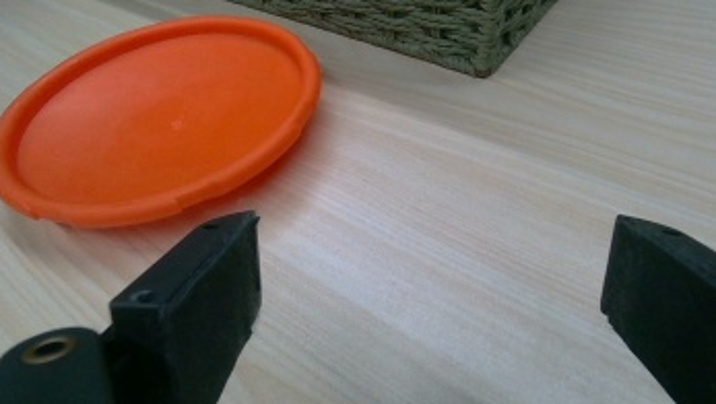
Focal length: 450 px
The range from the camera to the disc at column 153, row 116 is 23.5 cm.
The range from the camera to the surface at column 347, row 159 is 20.7 cm.
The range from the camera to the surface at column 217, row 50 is 25.6 cm.
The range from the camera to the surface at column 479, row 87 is 23.0 cm.
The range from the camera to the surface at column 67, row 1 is 35.2 cm.
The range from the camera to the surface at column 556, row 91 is 22.1 cm.
